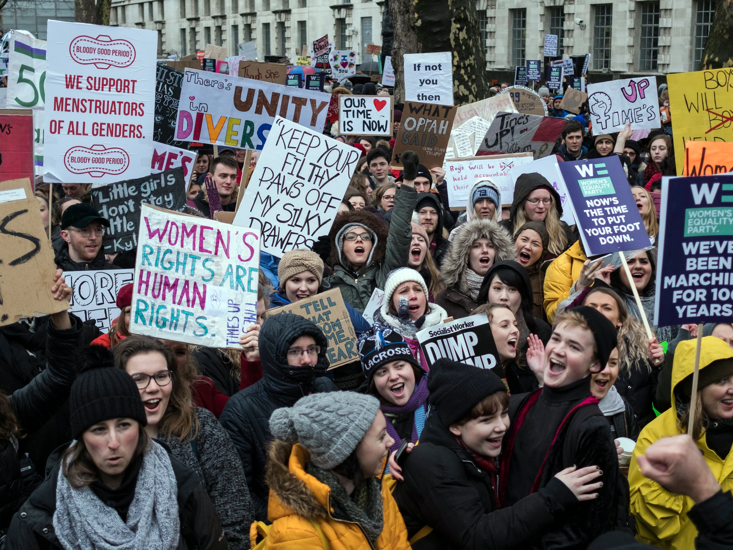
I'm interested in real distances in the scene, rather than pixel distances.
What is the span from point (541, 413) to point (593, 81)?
111 ft

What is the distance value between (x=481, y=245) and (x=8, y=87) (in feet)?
15.8

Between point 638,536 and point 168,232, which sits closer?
point 638,536

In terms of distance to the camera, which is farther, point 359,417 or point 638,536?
point 638,536

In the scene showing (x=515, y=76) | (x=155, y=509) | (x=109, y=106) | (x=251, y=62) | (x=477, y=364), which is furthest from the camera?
(x=515, y=76)

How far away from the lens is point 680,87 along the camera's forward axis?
6.74m

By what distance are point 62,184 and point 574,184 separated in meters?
5.30

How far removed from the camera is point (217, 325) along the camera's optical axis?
14.0 feet

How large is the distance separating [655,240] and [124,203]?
154 inches

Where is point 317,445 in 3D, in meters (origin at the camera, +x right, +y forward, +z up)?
(-0.15, 2.62, -0.53)

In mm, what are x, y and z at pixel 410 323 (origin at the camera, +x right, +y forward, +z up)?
(238, 4644, -266)

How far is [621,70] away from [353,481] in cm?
3534

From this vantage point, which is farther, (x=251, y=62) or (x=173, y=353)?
(x=251, y=62)

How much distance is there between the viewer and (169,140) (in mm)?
8937

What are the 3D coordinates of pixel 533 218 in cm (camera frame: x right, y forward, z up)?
(125, 637, 42)

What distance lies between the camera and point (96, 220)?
538cm

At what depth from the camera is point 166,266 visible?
435 centimetres

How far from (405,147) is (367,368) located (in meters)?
6.16

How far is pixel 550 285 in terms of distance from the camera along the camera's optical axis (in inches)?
216

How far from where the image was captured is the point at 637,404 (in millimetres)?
4211

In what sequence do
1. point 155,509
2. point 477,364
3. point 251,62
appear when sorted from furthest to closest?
point 251,62, point 477,364, point 155,509

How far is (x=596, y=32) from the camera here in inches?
1443

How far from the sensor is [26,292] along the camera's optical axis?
380cm
